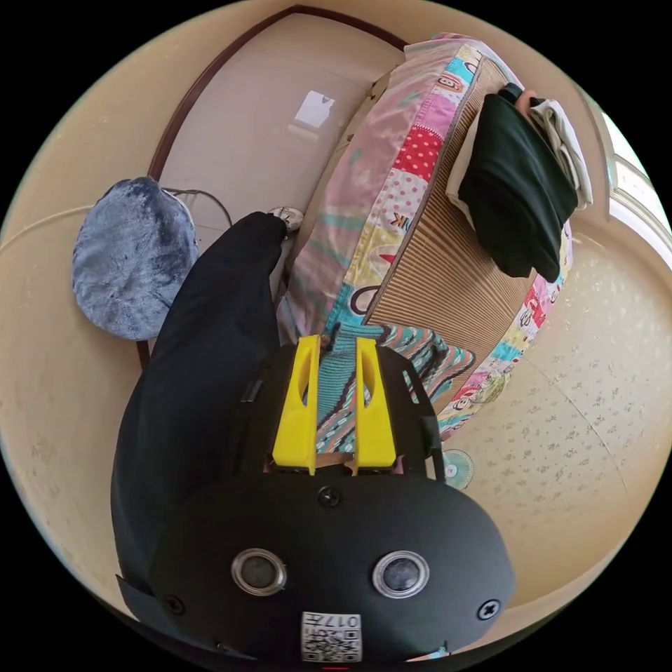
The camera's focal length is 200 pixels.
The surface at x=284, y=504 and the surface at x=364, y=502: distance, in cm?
About 2.2 cm
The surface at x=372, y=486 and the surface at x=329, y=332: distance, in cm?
About 40.0 cm
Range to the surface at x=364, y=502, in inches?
About 1.7 in
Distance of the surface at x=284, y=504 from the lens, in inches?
About 1.6 in
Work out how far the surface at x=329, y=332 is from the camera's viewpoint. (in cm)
About 44.3 cm
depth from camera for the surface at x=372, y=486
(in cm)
About 4.7 cm
